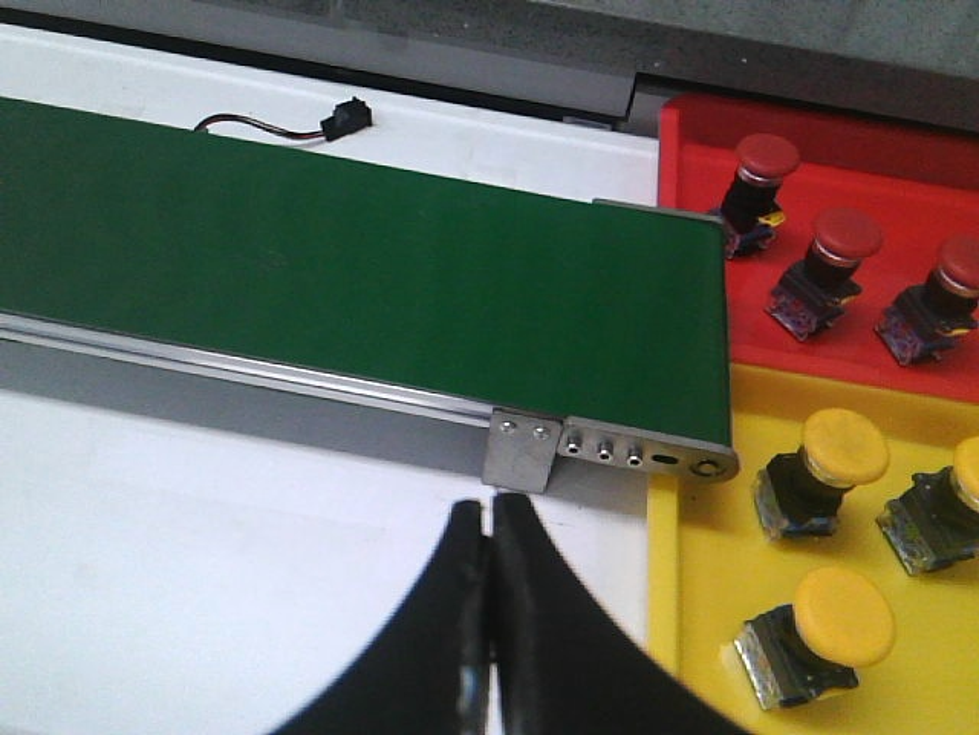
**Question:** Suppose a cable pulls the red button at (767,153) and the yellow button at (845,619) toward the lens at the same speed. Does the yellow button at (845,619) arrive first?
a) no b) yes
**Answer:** b) yes

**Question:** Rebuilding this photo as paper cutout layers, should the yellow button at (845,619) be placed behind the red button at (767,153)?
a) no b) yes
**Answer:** a) no

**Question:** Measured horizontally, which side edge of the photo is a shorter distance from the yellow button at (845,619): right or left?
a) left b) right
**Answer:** b) right

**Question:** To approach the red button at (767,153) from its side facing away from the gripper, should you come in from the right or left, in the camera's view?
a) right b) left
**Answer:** a) right

